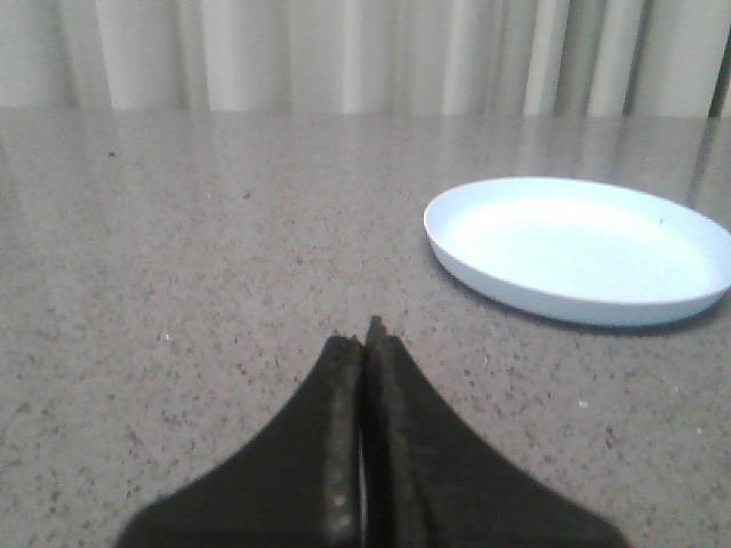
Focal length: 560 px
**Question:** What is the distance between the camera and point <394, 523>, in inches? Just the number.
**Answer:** 3

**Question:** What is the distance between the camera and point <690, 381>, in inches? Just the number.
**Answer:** 10

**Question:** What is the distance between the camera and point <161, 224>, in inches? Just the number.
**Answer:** 16

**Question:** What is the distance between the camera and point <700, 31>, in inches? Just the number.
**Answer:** 28

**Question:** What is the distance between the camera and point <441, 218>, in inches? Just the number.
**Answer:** 15

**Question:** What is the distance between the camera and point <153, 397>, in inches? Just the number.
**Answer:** 9

